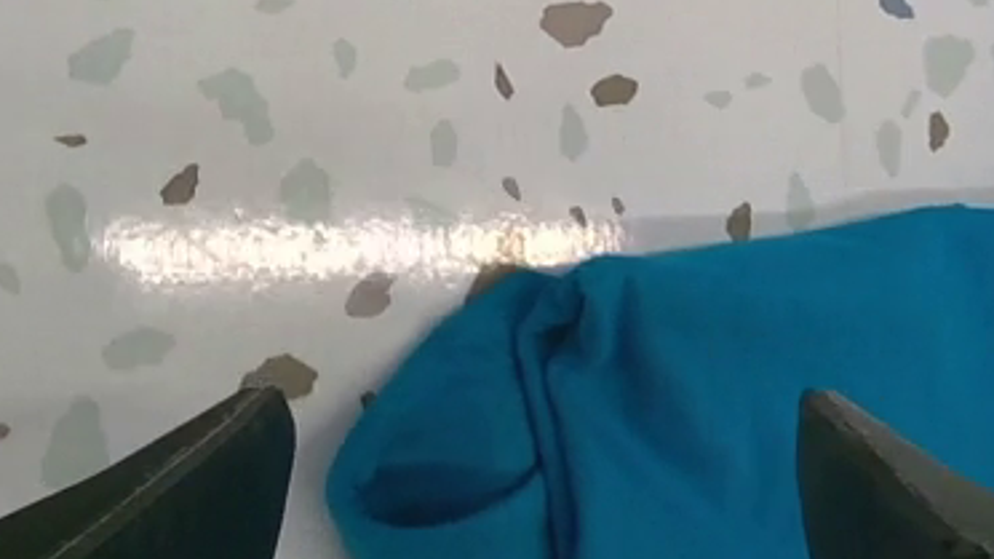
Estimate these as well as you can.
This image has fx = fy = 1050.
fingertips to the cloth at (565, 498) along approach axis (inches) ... 1.3
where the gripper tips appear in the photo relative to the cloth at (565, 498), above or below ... above
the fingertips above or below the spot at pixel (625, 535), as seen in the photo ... above
